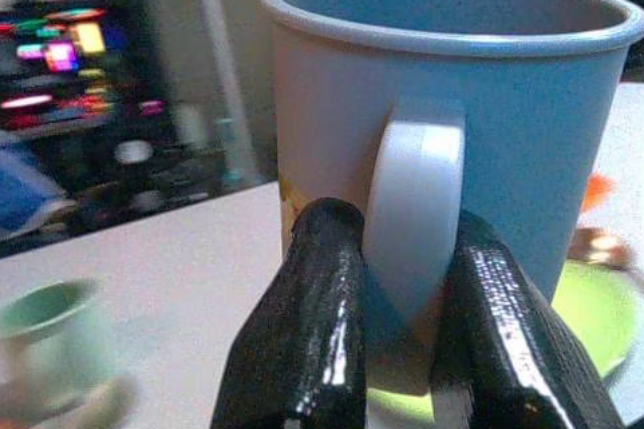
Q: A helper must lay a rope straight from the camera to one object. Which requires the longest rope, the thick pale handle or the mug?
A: The mug
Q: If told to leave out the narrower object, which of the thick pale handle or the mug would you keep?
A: The mug
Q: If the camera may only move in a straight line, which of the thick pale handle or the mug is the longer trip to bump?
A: The mug
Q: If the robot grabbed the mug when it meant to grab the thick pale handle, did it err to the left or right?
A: Left
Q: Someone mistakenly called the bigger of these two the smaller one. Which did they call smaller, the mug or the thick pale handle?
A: The mug
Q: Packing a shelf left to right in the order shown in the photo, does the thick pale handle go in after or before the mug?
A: After
